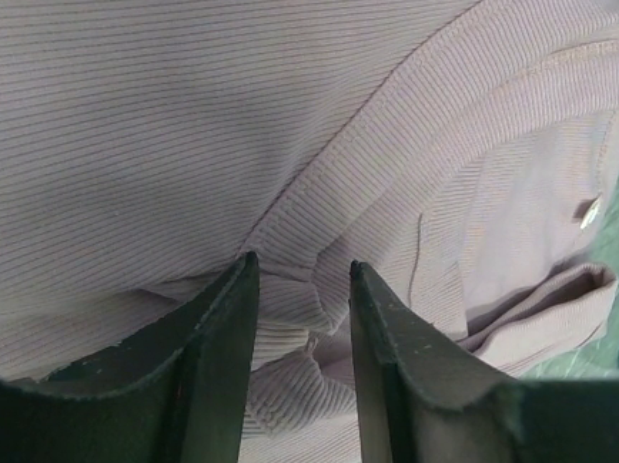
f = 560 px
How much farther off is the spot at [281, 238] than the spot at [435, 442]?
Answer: 10.7 centimetres.
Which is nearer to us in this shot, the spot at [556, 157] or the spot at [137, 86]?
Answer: The spot at [137, 86].
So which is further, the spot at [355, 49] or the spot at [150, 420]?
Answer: The spot at [355, 49].
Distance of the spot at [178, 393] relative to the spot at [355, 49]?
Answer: 9.7 centimetres.
